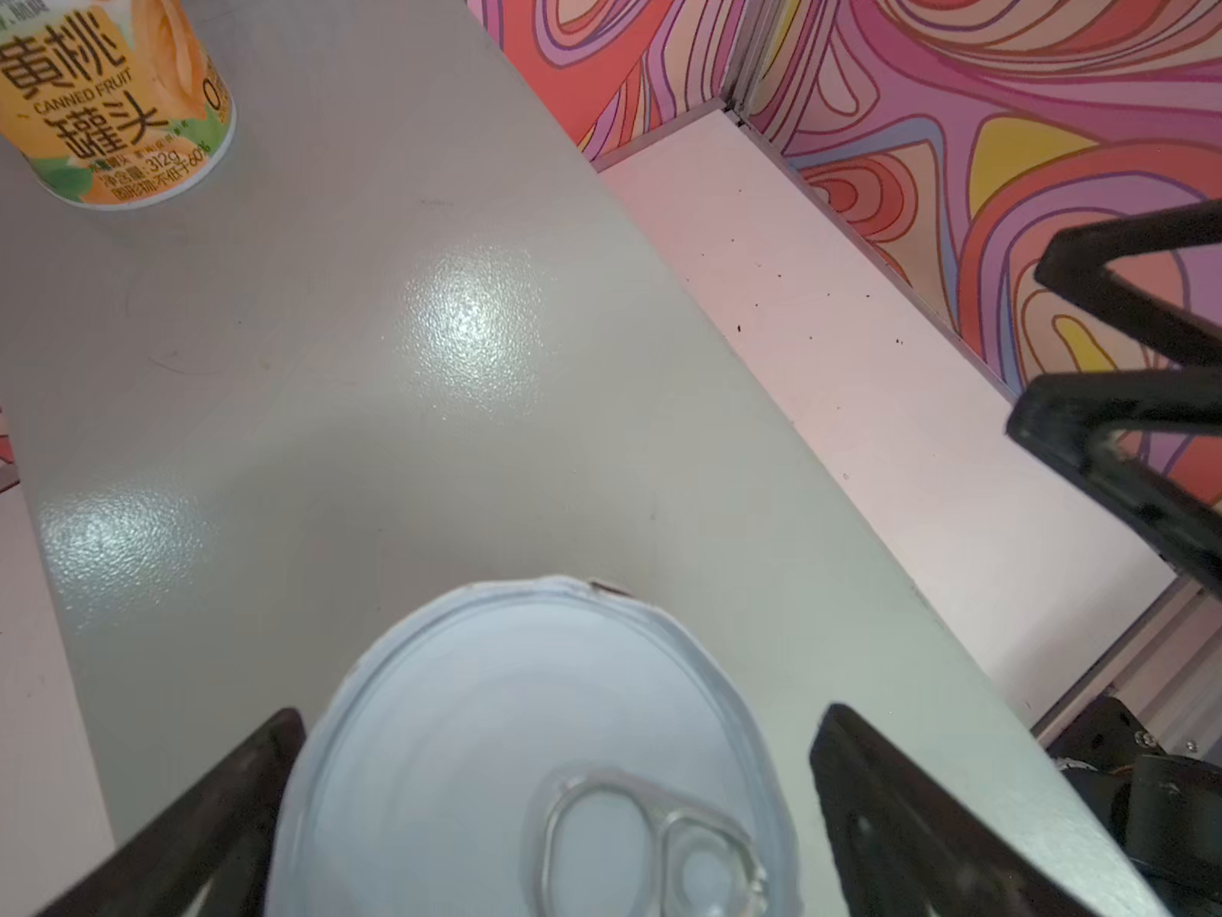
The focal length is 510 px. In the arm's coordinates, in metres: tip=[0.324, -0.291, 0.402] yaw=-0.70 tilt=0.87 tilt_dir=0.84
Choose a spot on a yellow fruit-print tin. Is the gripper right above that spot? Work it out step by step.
Yellow fruit-print tin: at (95, 84)
Where the gripper would land: (546, 728)
Offset right in the picture ≈ -0.135 m
Offset up in the picture ≈ 0.165 m
Picture right, in the arm's axes = (cos(yaw), sin(yaw)) = (cos(-0.70), sin(-0.70)) = (0.765, -0.644)
Picture up, in the arm's axes = (-sin(yaw), cos(yaw)) = (0.644, 0.765)
Move = offset right × picture right + offset up × picture up = -0.135 × (0.765, -0.644) + 0.165 × (0.644, 0.765) = (0.003, 0.213) m
New position = tip + move = (0.324, -0.291) + (0.003, 0.213) = (0.327, -0.078) m
Length of the move = √(0.003² + 0.213²) = 0.213 m
Lined up (within 0.02 m)? 0.213 ≥ 0.02, so no
